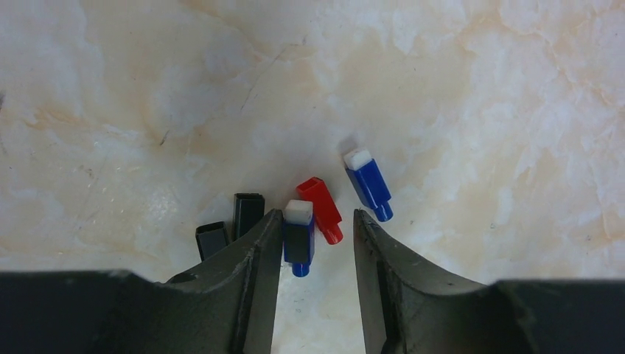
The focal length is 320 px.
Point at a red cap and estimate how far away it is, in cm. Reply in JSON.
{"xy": [313, 192], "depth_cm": 15.2}
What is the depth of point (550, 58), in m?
0.20
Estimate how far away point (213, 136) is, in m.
0.14
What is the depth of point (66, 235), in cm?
13.0
